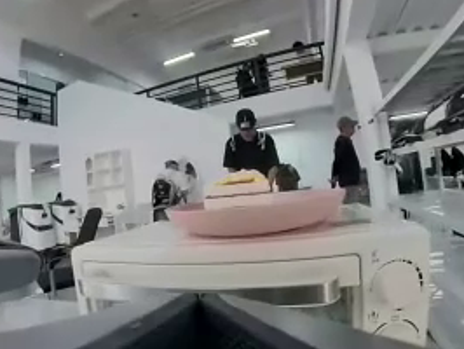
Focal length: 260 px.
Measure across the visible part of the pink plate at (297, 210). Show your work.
Physical size ≈ 18.9 cm
Edge pixels: (178, 226), (339, 205)
Size in the image = √((339 − 178)² + (226 − 205)²) = 162 px
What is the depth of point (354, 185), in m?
3.04
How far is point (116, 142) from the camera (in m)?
4.62
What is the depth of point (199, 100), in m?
5.66
